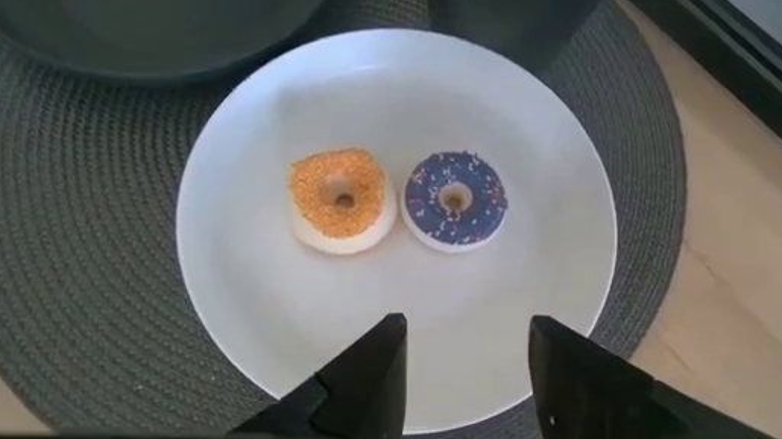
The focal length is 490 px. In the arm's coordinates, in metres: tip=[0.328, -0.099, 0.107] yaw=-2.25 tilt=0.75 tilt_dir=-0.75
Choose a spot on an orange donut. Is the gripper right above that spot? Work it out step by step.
Orange donut: at (343, 201)
Where the gripper would land: (438, 399)
Error right in the picture ~ -0.042 m
Error up in the picture ~ 0.083 m
Picture right, in the arm's axes = (cos(yaw), sin(yaw)) = (cos(-2.25), sin(-2.25)) = (-0.628, -0.778)
Picture up, in the arm's axes = (-sin(yaw), cos(yaw)) = (0.778, -0.628)
Move = error right * picture right + error up * picture up = -0.042 * (-0.628, -0.778) + 0.083 * (0.778, -0.628) = (0.091, -0.019) m
New position = tip + move = (0.328, -0.099) + (0.091, -0.019) = (0.419, -0.118) m
Length of the move = sqrt(0.091**2 + (-0.019)**2) = 0.093 m
Lined up (within 0.02 m)? 0.093 >= 0.02, so no
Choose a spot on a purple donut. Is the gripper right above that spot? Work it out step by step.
Purple donut: at (456, 201)
Where the gripper would land: (438, 399)
Error right in the picture ~ 0.010 m
Error up in the picture ~ 0.091 m
Picture right, in the arm's axes = (cos(yaw), sin(yaw)) = (cos(-2.25), sin(-2.25)) = (-0.628, -0.778)
Picture up, in the arm's axes = (-sin(yaw), cos(yaw)) = (0.778, -0.628)
Move = error right * picture right + error up * picture up = 0.010 * (-0.628, -0.778) + 0.091 * (0.778, -0.628) = (0.065, -0.065) m
New position = tip + move = (0.328, -0.099) + (0.065, -0.065) = (0.393, -0.164) m
Length of the move = sqrt(0.065**2 + (-0.065)**2) = 0.092 m
Lined up (within 0.02 m)? 0.092 >= 0.02, so no
